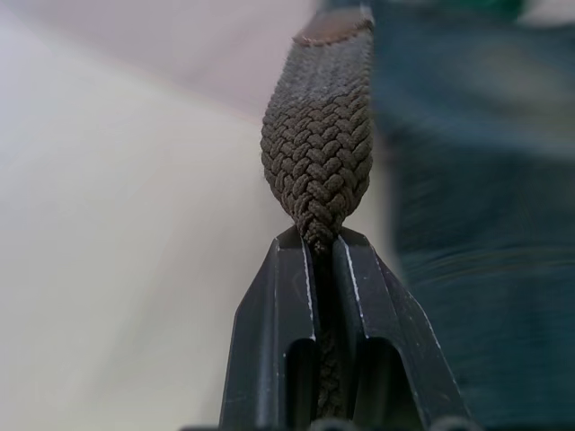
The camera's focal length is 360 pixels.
From the camera's point of view, which is nearer: the spot at (513,294) or the spot at (329,391)?
The spot at (329,391) is nearer the lens.
Which has the lower depth value, the dark brown braided belt at (316,144) or the spot at (292,305)?
The spot at (292,305) is closest.
Find the distance between the spot at (523,333) and the camera.
Looks like 15.1 cm.
